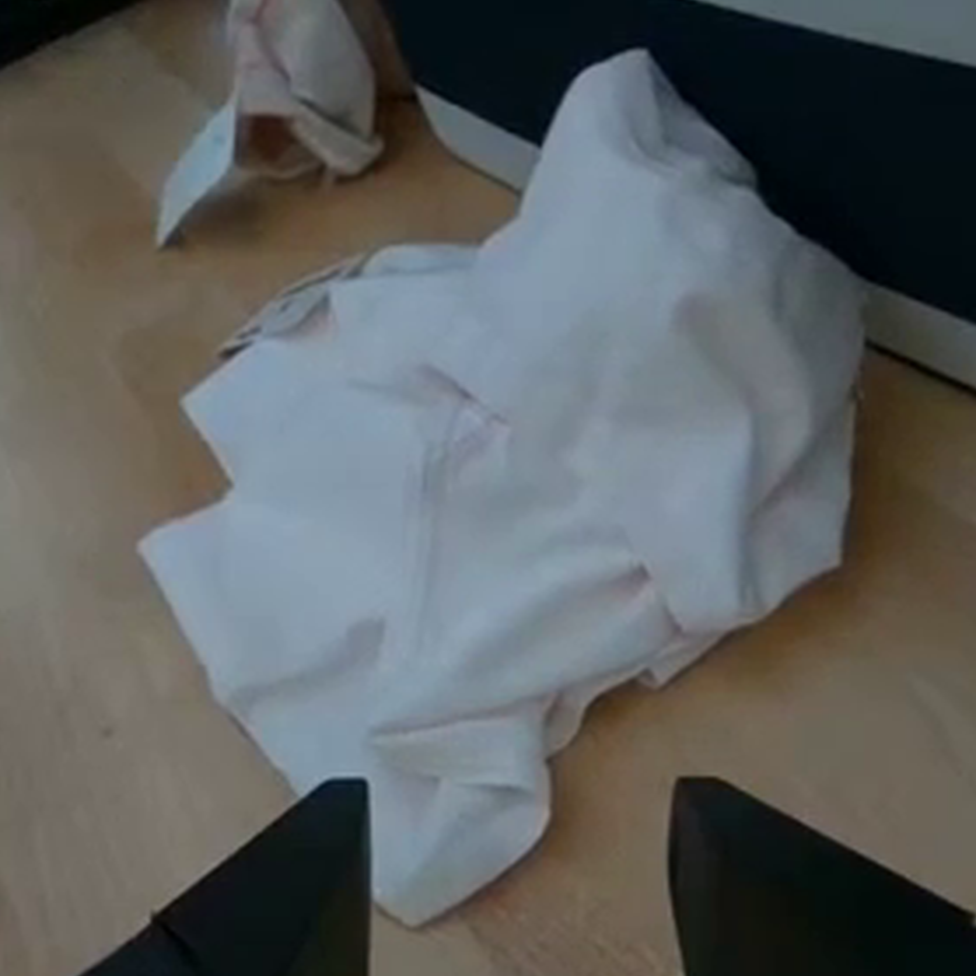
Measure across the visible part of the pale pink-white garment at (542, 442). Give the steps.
Real size ≈ 14.2 cm
Edges: (243, 722), (780, 221)
Apparent size = √((780 − 243)² + (722 − 221)²) = 734 px
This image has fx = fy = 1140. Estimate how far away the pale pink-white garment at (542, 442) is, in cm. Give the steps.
Depth = focal length × real size / apparent size = 1140 × 14.2 / 734 = 22.1 cm
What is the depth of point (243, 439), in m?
0.273
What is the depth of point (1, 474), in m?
0.331
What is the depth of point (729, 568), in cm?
20.7
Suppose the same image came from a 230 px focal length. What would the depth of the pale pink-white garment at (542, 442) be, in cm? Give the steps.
Depth = focal length × real size / apparent size = 230 × 14.2 / 734 = 4.4 cm
